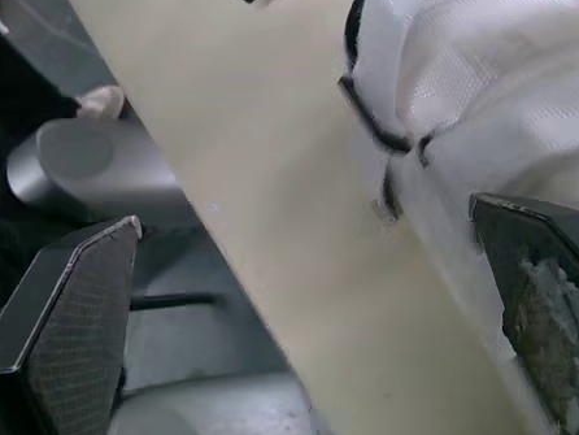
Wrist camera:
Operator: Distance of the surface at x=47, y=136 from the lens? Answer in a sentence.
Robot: In camera coordinates, the surface at x=47, y=136 has a depth of 385 mm.
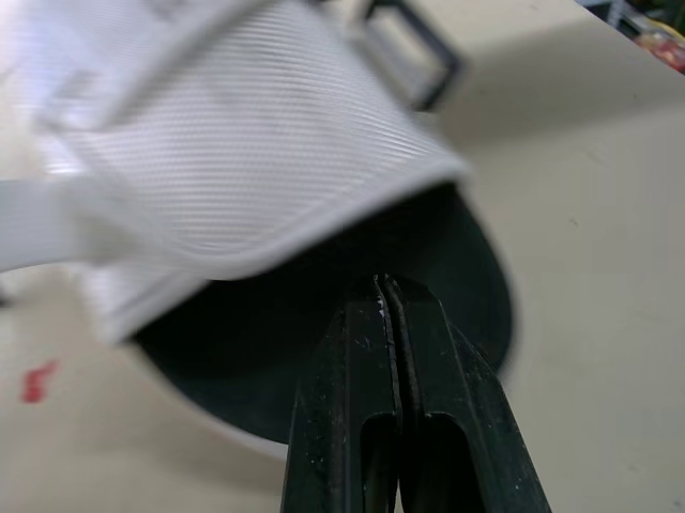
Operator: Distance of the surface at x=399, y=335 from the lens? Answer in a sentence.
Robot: In camera coordinates, the surface at x=399, y=335 has a depth of 68 mm.
